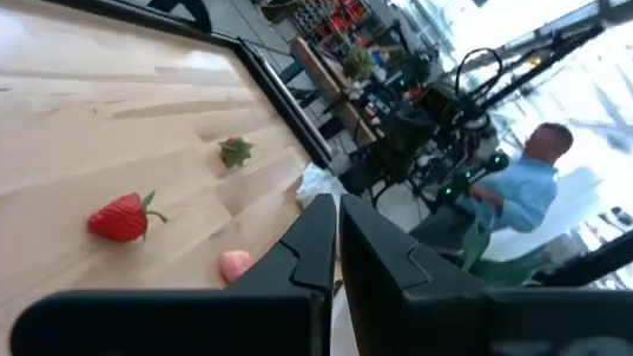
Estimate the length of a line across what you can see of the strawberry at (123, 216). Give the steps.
Actual span ≈ 3.0 cm
Opposite edges: (116, 200), (134, 238)
Span in the image = √((134 - 116)² + (238 - 200)²) = 42 px
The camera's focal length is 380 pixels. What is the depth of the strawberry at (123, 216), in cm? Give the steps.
Depth = focal length × actual span / span in the image = 380 × 3.0 / 42 = 27.1 cm
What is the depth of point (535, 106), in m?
3.974
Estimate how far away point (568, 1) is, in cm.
361.7
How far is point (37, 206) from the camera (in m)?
0.236
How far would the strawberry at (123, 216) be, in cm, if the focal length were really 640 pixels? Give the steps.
Depth = focal length × actual span / span in the image = 640 × 3.0 / 42 = 45.7 cm
